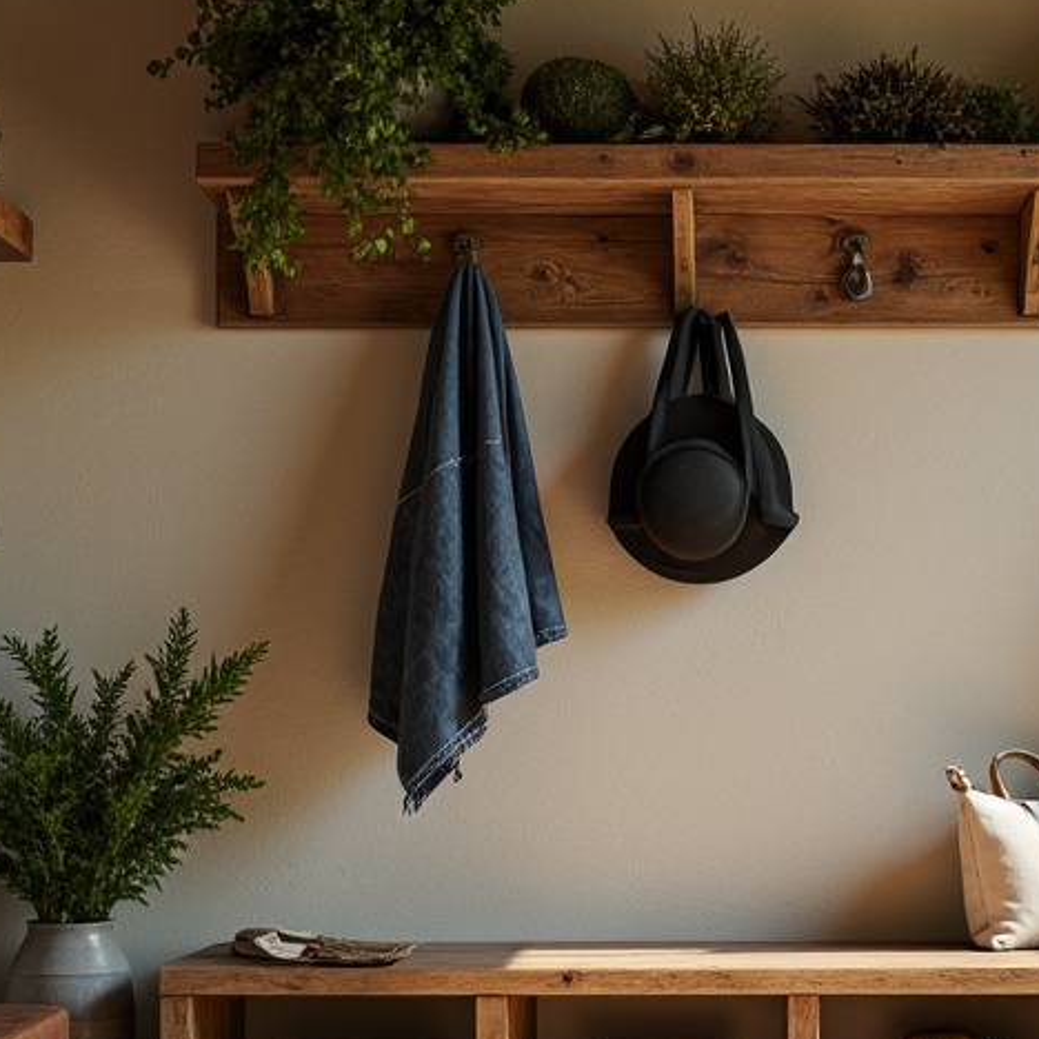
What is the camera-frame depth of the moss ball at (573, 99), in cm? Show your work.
Edge pixels: (519, 99), (639, 99)
Physical size parallel to the image plane ≈ 23.0 cm
Apparent size = 639 - 519 = 120 px
Focal length ≈ 2260 px
Depth = focal length · physical size / apparent size = 2260 · 23.0 / 120 = 433.2 cm
